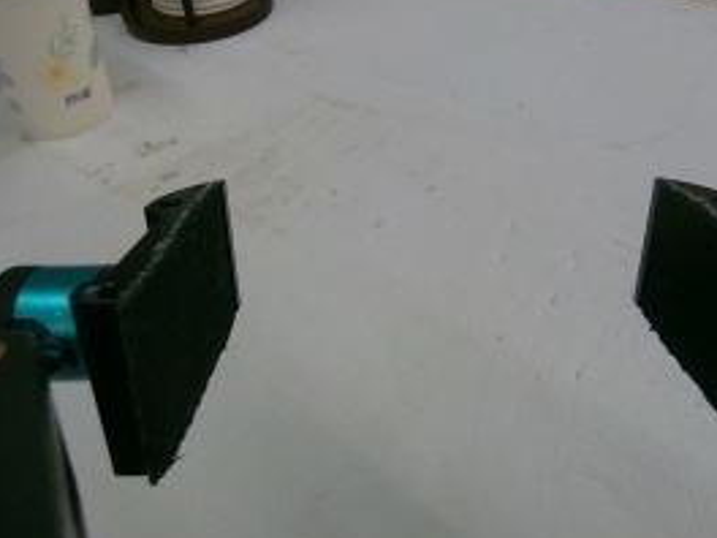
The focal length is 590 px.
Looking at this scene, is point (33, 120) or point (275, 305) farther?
point (33, 120)

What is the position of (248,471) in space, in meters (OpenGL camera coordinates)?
(-0.032, -0.060, -0.180)

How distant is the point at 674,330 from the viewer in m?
0.10

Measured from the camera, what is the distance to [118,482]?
181 millimetres

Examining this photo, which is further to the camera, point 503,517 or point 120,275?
point 503,517

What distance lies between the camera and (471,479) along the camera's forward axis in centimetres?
17.1

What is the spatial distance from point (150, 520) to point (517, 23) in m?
0.36

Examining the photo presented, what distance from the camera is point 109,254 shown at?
25.3 centimetres

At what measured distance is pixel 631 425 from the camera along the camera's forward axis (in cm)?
17.8

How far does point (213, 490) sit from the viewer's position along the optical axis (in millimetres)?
176

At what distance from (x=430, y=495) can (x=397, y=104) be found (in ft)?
0.71

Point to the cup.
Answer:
[23,39]

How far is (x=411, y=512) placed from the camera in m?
0.17

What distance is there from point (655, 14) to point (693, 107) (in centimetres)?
12.0

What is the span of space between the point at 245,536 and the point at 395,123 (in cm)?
21.2

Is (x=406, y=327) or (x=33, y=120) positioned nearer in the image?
(x=406, y=327)

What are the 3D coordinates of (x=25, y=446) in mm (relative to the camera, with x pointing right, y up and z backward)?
(-30, -16, -56)

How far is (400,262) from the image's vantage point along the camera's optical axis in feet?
0.77
